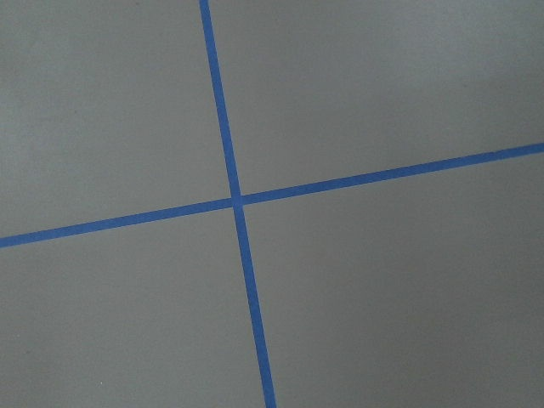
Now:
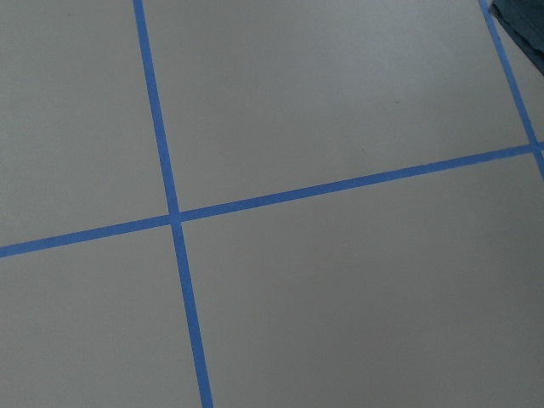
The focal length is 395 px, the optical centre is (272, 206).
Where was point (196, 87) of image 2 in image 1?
[258, 72]
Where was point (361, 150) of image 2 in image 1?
[425, 135]
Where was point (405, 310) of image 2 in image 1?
[467, 300]
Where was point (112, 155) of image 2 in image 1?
[178, 139]
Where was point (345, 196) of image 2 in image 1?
[407, 183]
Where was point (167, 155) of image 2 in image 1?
[230, 140]
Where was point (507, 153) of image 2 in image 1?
out of view
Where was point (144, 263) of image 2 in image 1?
[207, 243]
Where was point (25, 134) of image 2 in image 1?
[98, 120]
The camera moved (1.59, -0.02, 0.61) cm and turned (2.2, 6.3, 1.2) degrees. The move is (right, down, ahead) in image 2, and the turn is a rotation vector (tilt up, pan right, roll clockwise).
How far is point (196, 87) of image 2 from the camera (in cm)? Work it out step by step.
In image 1: (258, 72)
Lens distortion: small
Corrected for the turn = (258, 72) rotated by (-2.2, -6.3, -1.2) degrees = (212, 88)
Parallax in x = 212 - 196 = 16 px
Pixels from centre = 212 - 272 = -60 px
Depth = (focal length * move right - pixels from centre * move ahead) / parallax = (395 * 1.59 - (-60) * 0.61) / 16 = (628.05 - (-36.6)) / 16 = 664.65 / 16 = 41.5 cm
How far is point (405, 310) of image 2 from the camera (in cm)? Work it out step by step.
In image 1: (467, 300)
Lens distortion: small
Corrected for the turn = (467, 300) rotated by (-2.2, -6.3, -1.2) degrees = (419, 308)
Parallax in x = 419 - 405 = 14 px
Pixels from centre = 419 - 272 = 147 px
Depth = (focal length * move right - pixels from centre * move ahead) / parallax = (395 * 1.59 - 147 * 0.61) / 14 = (628.05 - 89.67) / 14 = 538.38 / 14 = 38.5 cm
